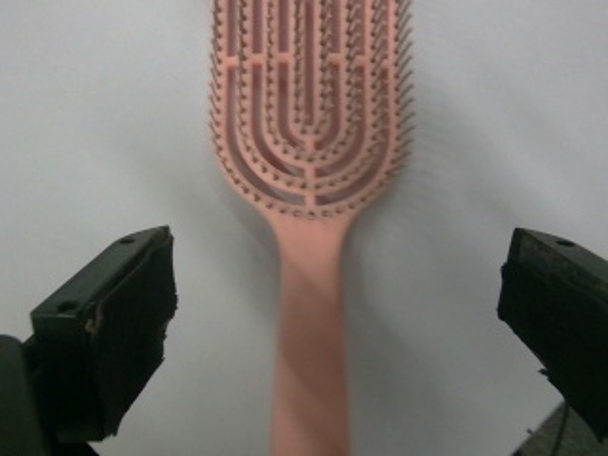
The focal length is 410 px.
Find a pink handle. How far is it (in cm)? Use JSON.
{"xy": [312, 403], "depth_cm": 13.3}
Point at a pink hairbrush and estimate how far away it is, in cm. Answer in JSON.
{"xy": [312, 88], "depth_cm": 14.8}
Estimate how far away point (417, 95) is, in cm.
15.9
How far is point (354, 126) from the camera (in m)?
0.148
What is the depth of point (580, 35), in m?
0.160
